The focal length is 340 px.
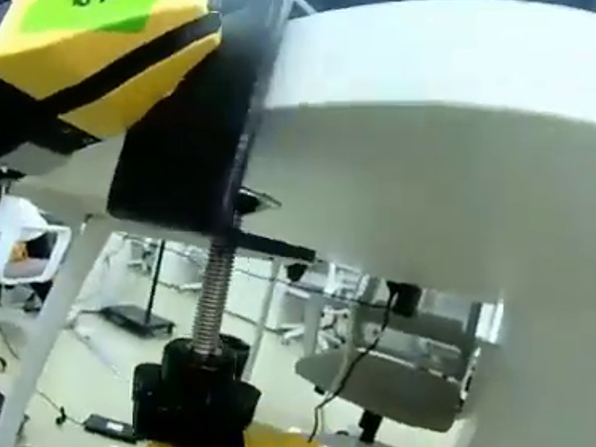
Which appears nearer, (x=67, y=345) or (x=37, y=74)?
(x=37, y=74)

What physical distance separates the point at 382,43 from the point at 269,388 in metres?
1.783

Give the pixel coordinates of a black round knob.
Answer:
[190,382]

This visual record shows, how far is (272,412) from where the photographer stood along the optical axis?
133.7 cm

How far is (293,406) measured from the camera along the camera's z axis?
1.450m

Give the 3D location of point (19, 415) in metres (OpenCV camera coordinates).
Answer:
(-0.639, 0.449, 0.492)

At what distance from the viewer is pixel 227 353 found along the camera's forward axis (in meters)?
0.089

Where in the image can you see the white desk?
[478, 82]

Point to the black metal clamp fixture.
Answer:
[190,146]

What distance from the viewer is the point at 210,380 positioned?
0.083 meters

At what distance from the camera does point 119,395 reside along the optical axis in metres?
1.059

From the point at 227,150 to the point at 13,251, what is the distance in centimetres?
138.8

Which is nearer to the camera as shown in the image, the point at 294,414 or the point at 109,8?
the point at 109,8

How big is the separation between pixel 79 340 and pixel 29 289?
39.2cm

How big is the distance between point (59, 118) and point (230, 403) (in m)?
0.091

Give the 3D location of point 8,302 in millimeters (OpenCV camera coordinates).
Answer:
(-1386, 357, 1157)

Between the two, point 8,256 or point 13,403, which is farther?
point 8,256

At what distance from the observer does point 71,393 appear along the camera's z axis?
923 millimetres

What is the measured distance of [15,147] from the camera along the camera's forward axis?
7.8 centimetres

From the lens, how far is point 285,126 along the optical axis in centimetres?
6.8
